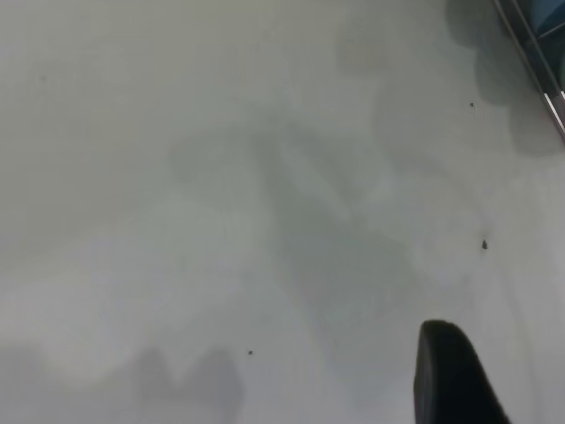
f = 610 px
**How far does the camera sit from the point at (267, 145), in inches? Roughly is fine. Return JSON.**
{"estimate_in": 10}

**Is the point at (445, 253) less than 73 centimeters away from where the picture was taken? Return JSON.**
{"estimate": true}

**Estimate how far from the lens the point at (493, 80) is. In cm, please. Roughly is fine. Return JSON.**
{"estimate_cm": 35}

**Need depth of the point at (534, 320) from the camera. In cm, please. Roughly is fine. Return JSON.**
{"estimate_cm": 32}

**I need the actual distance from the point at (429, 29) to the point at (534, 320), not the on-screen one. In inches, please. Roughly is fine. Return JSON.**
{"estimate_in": 6}

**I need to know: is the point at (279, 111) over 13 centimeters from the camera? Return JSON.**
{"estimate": true}

